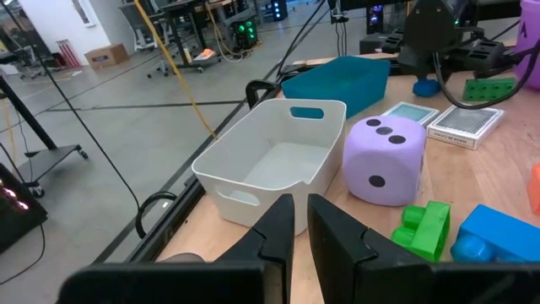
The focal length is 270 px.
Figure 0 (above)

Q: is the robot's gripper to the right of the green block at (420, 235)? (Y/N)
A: N
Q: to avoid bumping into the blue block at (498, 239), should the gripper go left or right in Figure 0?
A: left
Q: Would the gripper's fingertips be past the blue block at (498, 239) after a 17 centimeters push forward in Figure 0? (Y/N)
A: Y
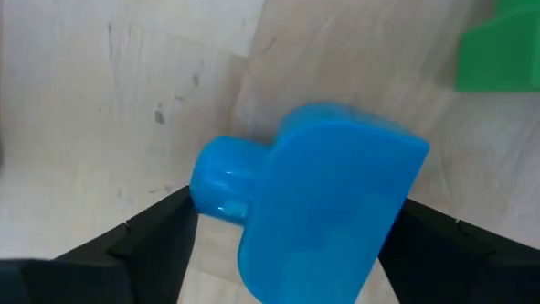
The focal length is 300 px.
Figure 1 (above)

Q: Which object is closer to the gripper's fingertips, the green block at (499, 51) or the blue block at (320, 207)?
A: blue block
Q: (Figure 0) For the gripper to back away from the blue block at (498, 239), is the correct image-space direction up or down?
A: up
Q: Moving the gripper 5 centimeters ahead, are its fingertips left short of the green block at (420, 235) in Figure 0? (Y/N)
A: Y
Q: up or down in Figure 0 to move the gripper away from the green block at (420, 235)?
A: up
